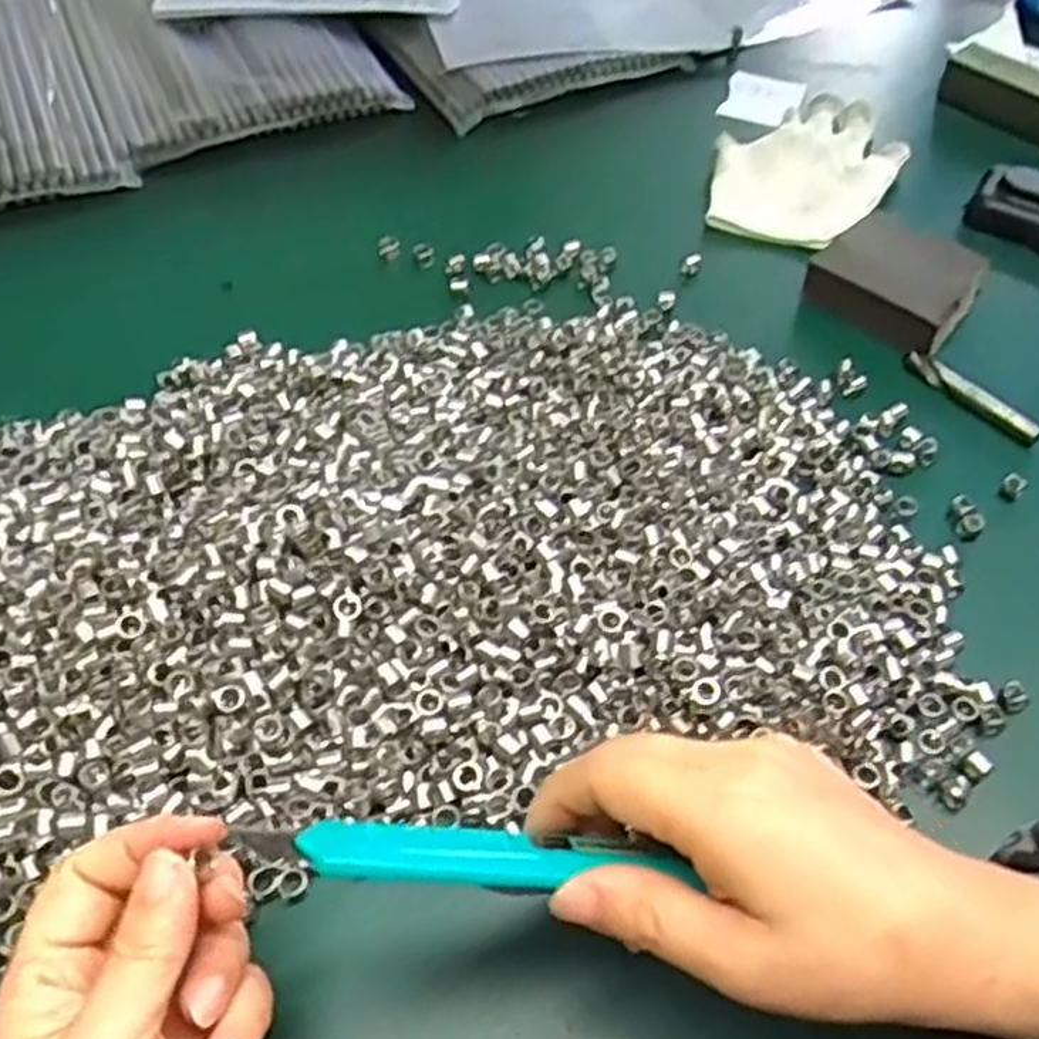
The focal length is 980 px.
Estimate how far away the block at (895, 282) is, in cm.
53.6
